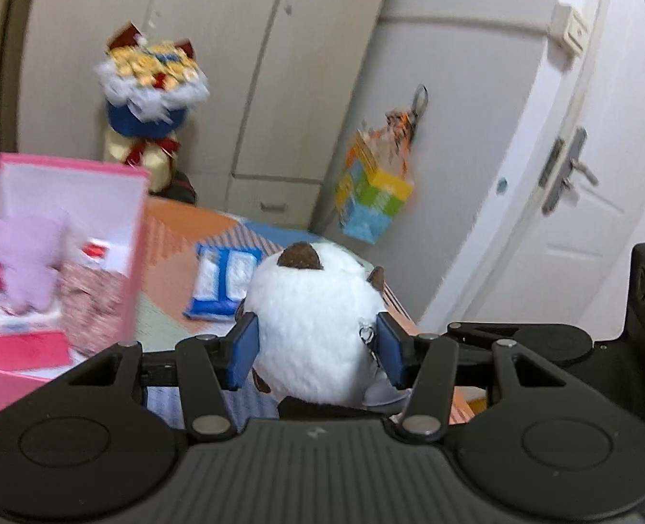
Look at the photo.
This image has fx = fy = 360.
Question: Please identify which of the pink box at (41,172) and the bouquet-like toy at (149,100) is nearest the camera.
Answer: The pink box.

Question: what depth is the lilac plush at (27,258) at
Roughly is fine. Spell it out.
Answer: Twenty-five centimetres.

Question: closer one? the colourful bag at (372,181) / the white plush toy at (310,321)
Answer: The white plush toy.

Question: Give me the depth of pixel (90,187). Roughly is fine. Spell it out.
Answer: Thirty-five centimetres.

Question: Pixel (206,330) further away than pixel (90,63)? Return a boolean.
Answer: False

